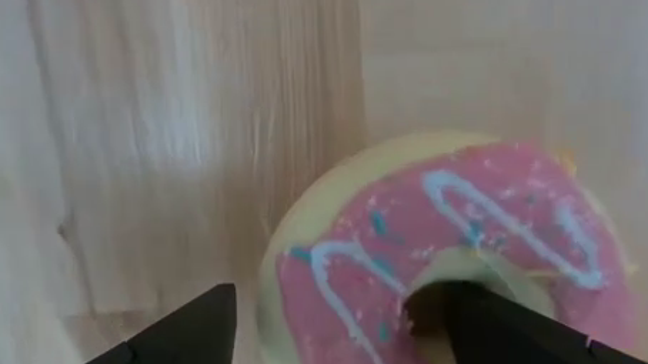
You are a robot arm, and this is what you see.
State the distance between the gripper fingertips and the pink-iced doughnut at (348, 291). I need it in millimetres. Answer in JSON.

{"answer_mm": 18}

